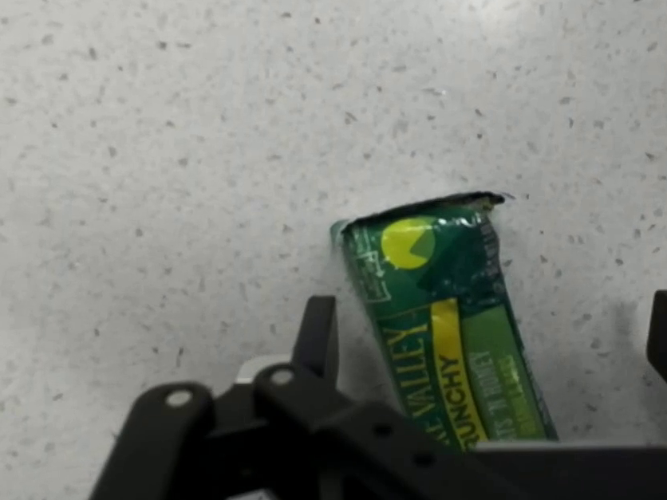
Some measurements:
(1) Please report the distance between the lens and the point at (x=24, y=348).
Solution: 191 mm
(2) Not the pixel distance, the real one: how far is the point at (x=613, y=141) from the packet at pixel (x=443, y=289)?
Solution: 71 mm
(3) Depth-wise, the packet at pixel (x=443, y=289) or the point at (x=32, y=142): which comes first?
Solution: the packet at pixel (x=443, y=289)
(4) what depth is the point at (x=621, y=38) at
Solution: 162 mm
(5) Work out how far the point at (x=548, y=96) is from the camera's viewpoint.
Solution: 167 mm
(6) Which is nearer to the camera, would you say: the point at (x=613, y=141) or the point at (x=12, y=373)?
Solution: the point at (x=613, y=141)
(7) What's the distance from my viewpoint to the point at (x=212, y=247)?
Solution: 181 mm
